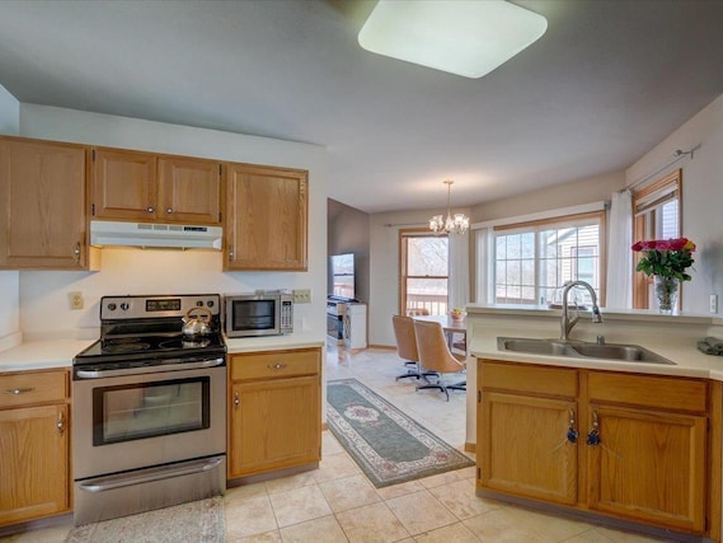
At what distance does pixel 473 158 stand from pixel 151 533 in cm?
359

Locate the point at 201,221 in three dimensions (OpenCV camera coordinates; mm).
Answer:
(-1080, -334, 2405)

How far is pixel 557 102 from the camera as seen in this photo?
7.63 feet

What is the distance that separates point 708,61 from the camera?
6.32 ft

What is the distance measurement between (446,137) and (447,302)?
143 inches

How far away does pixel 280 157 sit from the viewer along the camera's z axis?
2.95m

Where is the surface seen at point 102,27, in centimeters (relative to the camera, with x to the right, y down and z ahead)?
(-113, -106, 153)

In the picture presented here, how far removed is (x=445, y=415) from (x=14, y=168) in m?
3.71

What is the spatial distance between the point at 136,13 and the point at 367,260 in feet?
17.2

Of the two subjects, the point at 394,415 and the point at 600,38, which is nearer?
the point at 600,38

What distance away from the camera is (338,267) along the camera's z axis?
7.63 meters

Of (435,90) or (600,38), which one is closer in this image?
(600,38)

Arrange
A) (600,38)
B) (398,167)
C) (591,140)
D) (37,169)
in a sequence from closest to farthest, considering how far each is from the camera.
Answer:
(600,38), (37,169), (591,140), (398,167)

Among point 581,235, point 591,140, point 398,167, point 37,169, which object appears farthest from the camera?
point 581,235

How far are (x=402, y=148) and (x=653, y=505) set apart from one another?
2.79 metres

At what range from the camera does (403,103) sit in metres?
2.32

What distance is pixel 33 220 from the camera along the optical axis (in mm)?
2017

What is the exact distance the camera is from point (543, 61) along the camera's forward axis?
1866 mm

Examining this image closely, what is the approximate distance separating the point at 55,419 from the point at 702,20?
352cm

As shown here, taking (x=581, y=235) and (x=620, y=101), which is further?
(x=581, y=235)

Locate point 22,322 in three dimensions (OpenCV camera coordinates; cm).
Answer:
(-216, 32, 222)

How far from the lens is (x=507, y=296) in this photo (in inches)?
217

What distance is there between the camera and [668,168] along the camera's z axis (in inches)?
119
